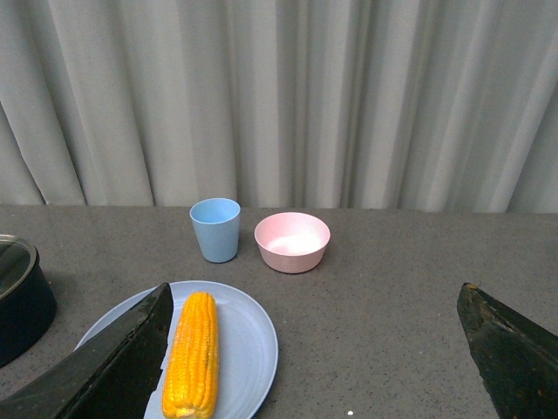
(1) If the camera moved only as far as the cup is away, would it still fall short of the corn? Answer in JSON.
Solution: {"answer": "no"}
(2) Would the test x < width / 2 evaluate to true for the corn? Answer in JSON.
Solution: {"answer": "yes"}
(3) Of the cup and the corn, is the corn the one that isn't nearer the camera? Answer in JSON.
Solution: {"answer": "no"}
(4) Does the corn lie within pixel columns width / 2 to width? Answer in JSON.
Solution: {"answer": "no"}
